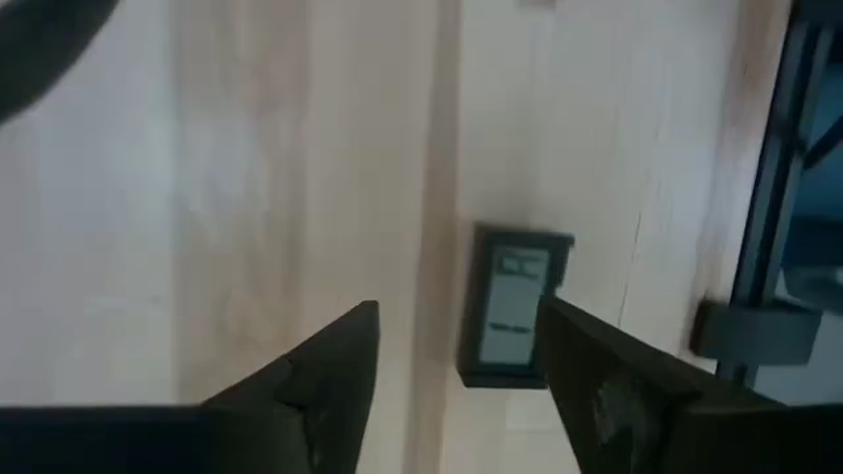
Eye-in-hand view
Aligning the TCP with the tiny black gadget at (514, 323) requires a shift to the right.
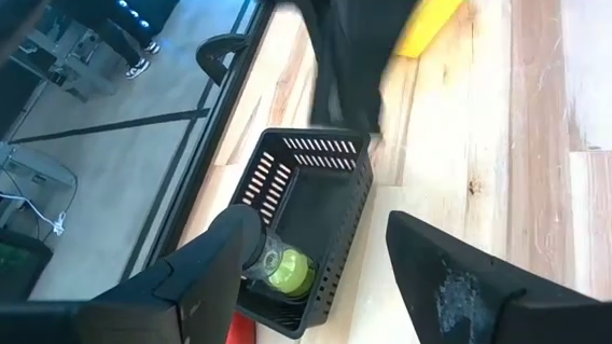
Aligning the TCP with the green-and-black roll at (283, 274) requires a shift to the left.
